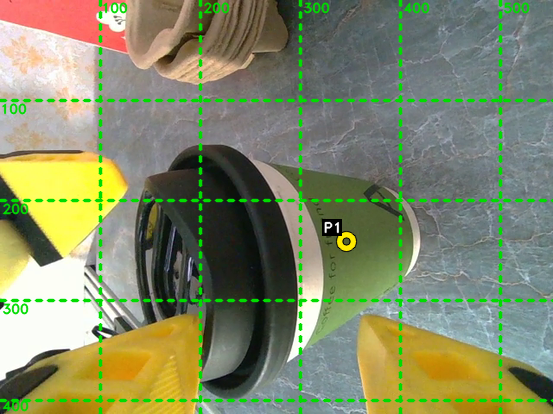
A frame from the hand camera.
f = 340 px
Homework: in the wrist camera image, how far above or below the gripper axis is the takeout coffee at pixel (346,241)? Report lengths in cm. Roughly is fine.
Up by 1 centimeter.
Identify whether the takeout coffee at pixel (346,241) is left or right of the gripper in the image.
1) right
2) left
1) right
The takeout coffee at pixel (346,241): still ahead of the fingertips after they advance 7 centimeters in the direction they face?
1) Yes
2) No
2) No
